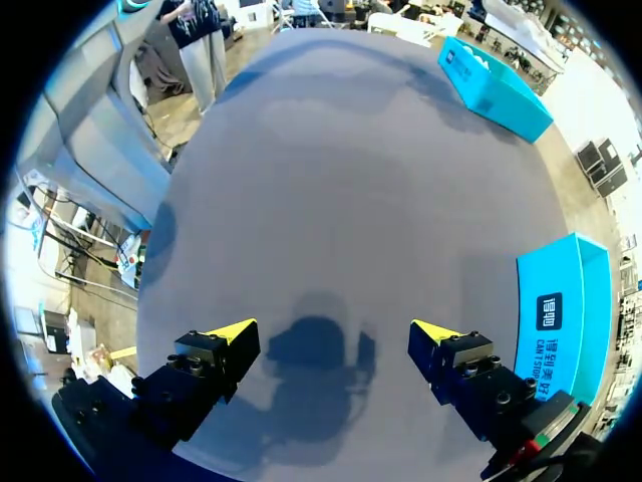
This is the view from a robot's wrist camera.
Which is the more distant of the surface at (x=337, y=286) and the surface at (x=459, y=189)? Answer: the surface at (x=459, y=189)
between the surface at (x=404, y=207) and the surface at (x=289, y=356) which is further from camera Answer: the surface at (x=404, y=207)
Depth order question: does the surface at (x=293, y=135) come after the surface at (x=352, y=74) going away from the camera? Answer: nope
Tell me if the surface at (x=184, y=171) is beyond 20 centimeters from the camera. Answer: yep
Straight-line distance, the surface at (x=184, y=171) to the surface at (x=352, y=74)? Answer: 44.4 centimeters
